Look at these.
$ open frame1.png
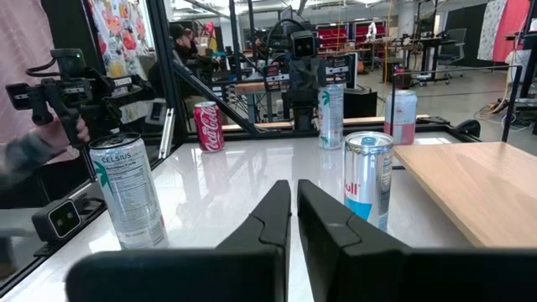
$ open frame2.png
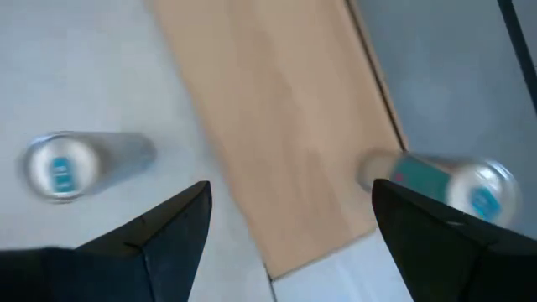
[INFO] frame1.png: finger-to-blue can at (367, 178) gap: 208 mm
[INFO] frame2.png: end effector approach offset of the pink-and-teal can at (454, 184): 70 mm
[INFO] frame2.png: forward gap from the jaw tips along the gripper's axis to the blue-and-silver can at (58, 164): 74 mm
